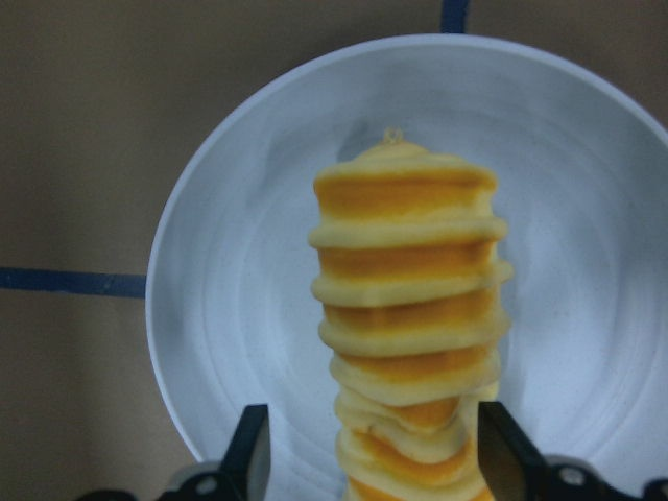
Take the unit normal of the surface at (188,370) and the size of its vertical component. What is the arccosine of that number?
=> 51°
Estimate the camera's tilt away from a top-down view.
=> 16°
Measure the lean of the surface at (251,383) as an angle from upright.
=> 70°
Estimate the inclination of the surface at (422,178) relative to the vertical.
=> 74°
